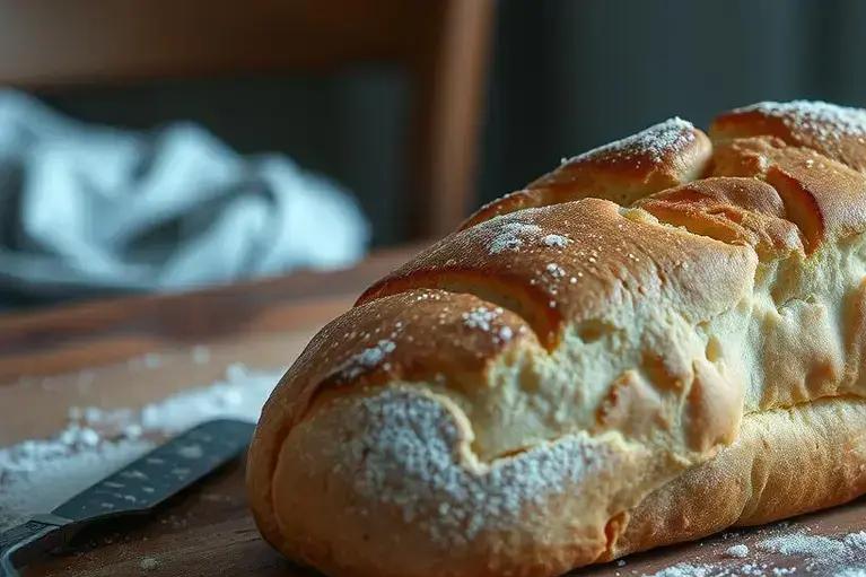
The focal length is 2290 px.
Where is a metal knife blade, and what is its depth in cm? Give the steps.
Location: (160, 471)
Opposite edges: (62, 517), (252, 426)
Apparent size = sqrt((252 - 62)^2 + (517 - 426)^2) = 211 px
True size ≈ 6.6 cm
Distance from the camera = focal length * true size / apparent size = 2290 * 6.6 / 211 = 71.6 cm
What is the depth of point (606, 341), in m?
0.636
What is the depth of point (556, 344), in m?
0.629
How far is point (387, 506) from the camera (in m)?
0.615
